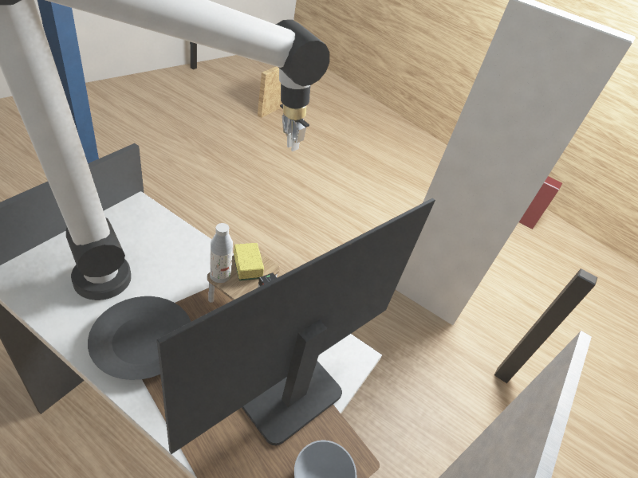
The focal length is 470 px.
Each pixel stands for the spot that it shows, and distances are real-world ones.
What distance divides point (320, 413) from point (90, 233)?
0.671 meters

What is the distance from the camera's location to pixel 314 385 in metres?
1.125

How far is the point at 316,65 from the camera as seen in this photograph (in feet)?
3.540

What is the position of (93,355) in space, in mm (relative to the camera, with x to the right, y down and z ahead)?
(-514, 267, 1069)

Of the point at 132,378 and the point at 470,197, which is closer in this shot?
the point at 132,378

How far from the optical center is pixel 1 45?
752 mm

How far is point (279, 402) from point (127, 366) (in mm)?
360

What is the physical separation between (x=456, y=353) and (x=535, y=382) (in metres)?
1.278

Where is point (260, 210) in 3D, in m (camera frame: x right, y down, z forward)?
(-0.336, -0.162, 2.685)

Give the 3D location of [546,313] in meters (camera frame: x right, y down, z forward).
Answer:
(0.887, 0.291, 1.825)

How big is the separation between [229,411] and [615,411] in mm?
1996

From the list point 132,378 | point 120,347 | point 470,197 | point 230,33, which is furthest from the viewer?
point 470,197

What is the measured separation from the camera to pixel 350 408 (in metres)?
1.916

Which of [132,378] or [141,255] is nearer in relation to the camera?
[132,378]

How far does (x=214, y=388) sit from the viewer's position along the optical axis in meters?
0.809

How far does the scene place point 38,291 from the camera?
1.190 meters

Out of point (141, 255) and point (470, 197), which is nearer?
point (141, 255)

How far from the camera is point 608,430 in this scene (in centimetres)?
205.3

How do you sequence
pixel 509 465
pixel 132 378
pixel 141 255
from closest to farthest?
pixel 509 465 < pixel 132 378 < pixel 141 255

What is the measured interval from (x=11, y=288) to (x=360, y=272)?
898 millimetres

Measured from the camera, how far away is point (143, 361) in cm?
109.9

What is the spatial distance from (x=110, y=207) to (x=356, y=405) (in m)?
1.218

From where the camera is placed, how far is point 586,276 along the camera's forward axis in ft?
5.498
